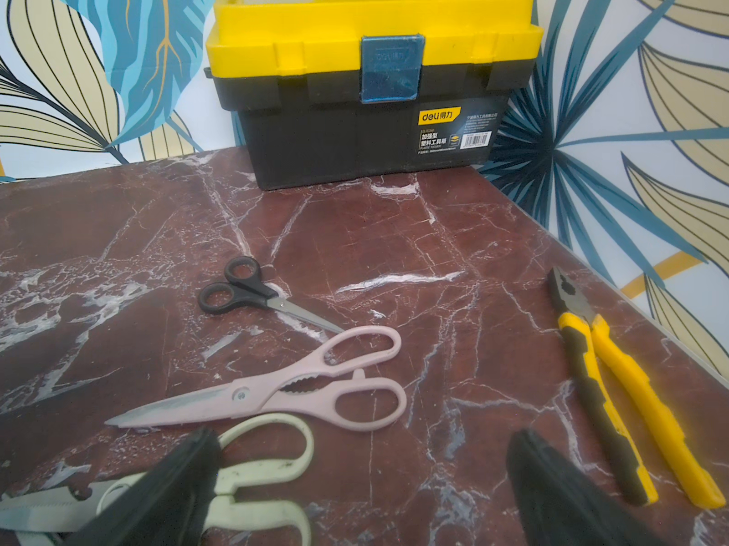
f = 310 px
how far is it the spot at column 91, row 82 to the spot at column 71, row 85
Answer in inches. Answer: 0.9 inches
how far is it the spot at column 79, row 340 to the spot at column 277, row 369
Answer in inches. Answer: 6.8 inches
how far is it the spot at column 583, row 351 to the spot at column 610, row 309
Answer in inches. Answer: 3.1 inches
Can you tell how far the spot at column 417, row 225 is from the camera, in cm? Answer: 36.1 centimetres
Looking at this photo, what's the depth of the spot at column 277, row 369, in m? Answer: 0.242 metres
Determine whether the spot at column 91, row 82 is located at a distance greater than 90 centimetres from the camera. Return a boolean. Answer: False
